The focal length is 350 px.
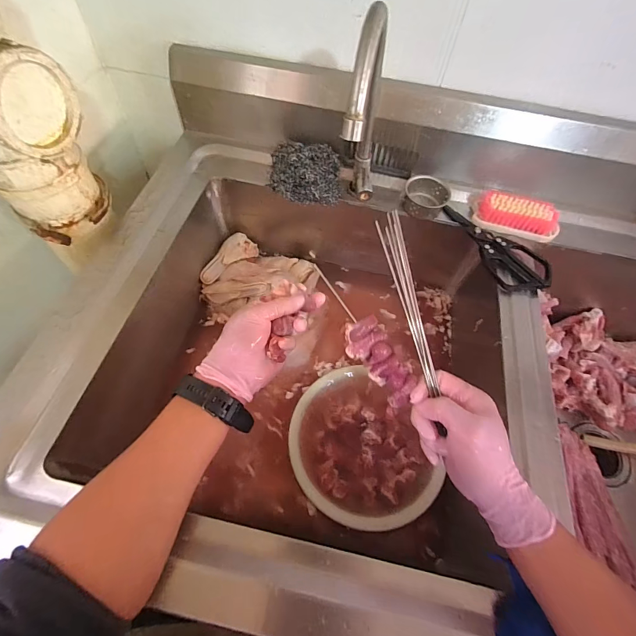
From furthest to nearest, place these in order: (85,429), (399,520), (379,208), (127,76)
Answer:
1. (127,76)
2. (379,208)
3. (399,520)
4. (85,429)

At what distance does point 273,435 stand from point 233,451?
0.07m

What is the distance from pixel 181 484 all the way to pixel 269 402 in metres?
0.30

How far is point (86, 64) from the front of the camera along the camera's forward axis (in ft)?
1.99

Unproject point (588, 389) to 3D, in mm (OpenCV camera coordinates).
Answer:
(519, 138, 664)

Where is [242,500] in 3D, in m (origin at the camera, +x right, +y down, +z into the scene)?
(-0.114, 0.275, 0.523)

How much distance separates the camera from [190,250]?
606 mm

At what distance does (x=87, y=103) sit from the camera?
633 millimetres

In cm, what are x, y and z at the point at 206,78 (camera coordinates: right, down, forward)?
(-19.3, -41.3, 59.7)

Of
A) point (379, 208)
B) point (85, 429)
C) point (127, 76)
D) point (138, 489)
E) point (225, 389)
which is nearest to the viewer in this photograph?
point (138, 489)

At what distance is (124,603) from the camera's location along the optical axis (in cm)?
27.9

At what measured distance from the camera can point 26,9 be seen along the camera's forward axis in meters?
0.49

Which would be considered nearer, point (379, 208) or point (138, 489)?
point (138, 489)

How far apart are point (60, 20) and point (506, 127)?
2.357 ft

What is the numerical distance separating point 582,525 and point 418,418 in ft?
1.48

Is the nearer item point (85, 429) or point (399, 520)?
point (85, 429)

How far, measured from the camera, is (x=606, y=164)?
1.937 feet

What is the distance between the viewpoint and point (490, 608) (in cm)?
33.5

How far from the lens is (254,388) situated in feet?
1.23

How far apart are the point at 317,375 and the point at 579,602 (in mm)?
428

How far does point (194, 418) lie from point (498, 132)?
60.7 cm

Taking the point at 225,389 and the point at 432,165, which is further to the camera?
the point at 432,165

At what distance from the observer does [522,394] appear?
0.44 metres
